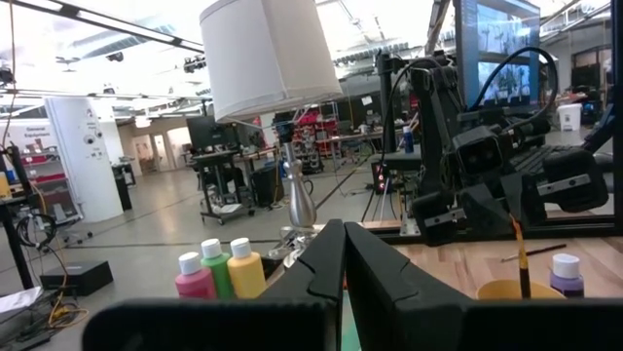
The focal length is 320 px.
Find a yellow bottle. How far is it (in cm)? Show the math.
Location: (245, 268)
Edge pixels: (228, 271), (261, 265)
Span in the image = sqrt((261 - 228)^2 + (271 - 265)^2) = 34 px
Physical span: about 4.7 cm
Distance = focal length * physical span / span in the image = 320 * 4.7 / 34 = 44.2 cm
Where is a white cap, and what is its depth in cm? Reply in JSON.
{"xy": [566, 262], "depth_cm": 31.8}
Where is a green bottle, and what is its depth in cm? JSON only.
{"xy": [215, 257], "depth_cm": 45.4}
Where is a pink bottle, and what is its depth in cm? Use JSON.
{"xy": [193, 282], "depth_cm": 41.8}
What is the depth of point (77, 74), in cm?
438.8
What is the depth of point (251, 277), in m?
0.46
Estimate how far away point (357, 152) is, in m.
4.73
